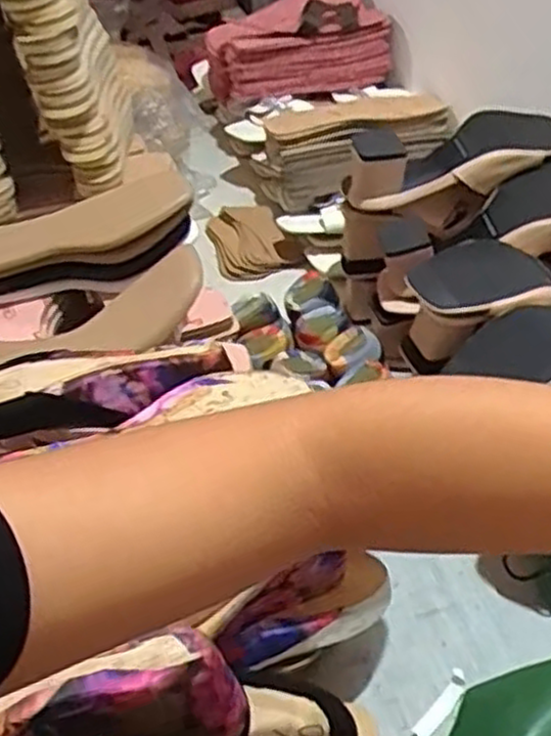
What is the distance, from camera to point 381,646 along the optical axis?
2.098 ft

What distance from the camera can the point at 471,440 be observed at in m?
0.279

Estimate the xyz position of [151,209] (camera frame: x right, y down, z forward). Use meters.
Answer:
(-0.108, -0.138, 0.685)

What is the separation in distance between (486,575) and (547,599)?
52 millimetres

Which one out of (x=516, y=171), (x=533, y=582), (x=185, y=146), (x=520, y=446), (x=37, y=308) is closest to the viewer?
(x=520, y=446)

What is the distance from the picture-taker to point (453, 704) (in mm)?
592

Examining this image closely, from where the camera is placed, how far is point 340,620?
538 millimetres

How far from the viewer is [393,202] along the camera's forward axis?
83.4cm

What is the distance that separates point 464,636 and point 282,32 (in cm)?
93.3

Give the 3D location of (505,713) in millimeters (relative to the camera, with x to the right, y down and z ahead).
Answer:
(161, 242, 543)

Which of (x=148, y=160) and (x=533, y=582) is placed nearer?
(x=533, y=582)

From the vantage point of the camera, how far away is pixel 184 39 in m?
1.698

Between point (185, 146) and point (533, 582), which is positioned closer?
point (533, 582)

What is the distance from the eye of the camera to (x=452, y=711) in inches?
23.06

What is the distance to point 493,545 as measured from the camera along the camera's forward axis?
300 millimetres

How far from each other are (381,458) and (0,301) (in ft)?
1.759

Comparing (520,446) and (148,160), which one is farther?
(148,160)

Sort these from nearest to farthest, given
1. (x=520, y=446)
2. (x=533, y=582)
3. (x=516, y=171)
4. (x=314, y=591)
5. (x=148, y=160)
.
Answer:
(x=520, y=446) < (x=314, y=591) < (x=533, y=582) < (x=516, y=171) < (x=148, y=160)

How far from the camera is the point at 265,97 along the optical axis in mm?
1213

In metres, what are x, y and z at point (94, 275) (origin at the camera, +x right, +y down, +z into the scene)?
(-0.168, -0.085, 0.725)

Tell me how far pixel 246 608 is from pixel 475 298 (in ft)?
1.176

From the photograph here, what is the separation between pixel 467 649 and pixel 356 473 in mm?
413

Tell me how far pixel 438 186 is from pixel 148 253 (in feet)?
1.044
